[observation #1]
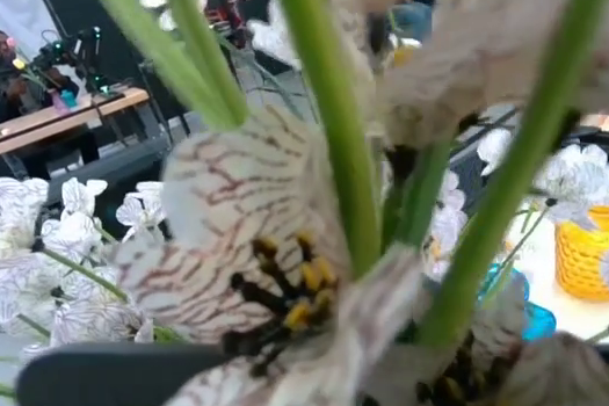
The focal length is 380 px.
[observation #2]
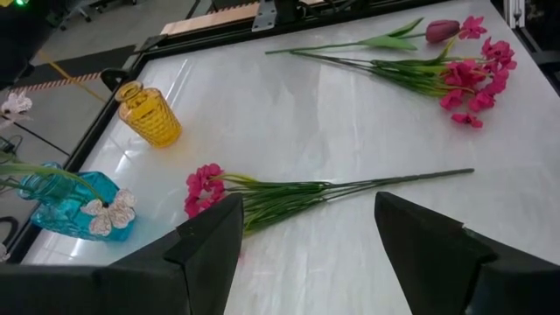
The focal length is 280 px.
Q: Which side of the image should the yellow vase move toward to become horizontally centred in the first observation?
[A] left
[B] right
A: [A]
